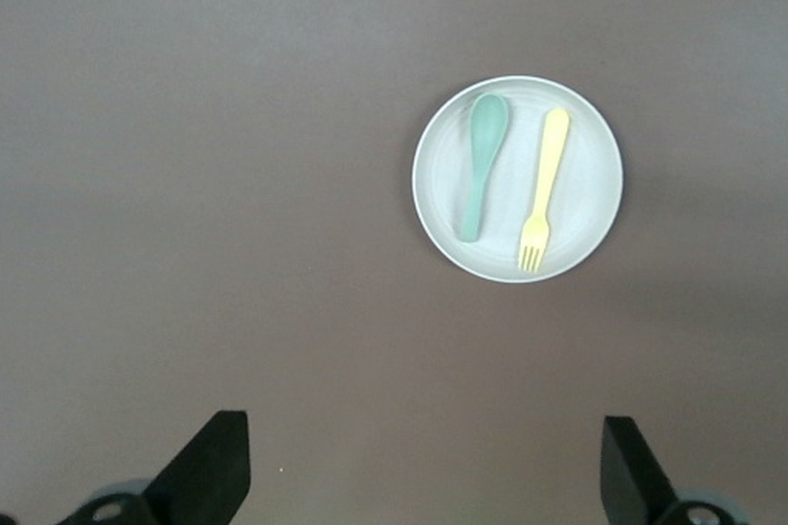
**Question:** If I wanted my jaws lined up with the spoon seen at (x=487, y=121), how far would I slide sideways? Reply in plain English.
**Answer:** Lining my fingers up with the spoon seen at (x=487, y=121) takes a sideways move of 3.2 cm right.

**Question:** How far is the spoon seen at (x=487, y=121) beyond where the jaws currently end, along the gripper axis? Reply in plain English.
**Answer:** Along where the gripper points, the separation between its tips and the spoon seen at (x=487, y=121) is 42.3 cm.

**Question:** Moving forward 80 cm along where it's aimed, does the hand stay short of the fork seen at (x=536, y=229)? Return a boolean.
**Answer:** False

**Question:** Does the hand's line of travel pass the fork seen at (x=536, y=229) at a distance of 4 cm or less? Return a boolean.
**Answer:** False

